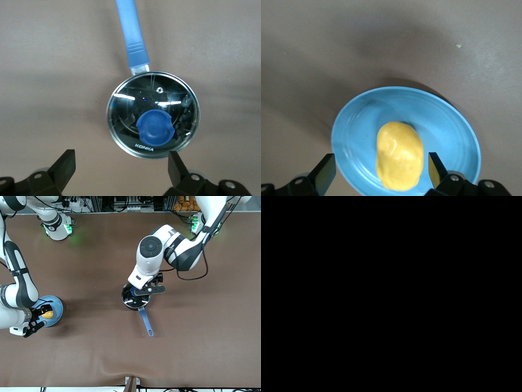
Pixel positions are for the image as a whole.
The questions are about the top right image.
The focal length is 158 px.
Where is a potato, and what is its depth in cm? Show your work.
Pixel: (399, 155)
Edge pixels: (376, 155), (423, 157)
Size in pixels = √((423 - 376)² + (157 - 155)²) = 47 px
True size ≈ 5.5 cm
Distance from the camera = focal length × true size / size in pixels = 158 × 5.5 / 47 = 18.5 cm
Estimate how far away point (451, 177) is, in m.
0.105
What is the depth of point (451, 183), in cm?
9.9
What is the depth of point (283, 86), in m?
0.248
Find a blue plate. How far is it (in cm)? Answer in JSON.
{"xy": [452, 122], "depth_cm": 19.3}
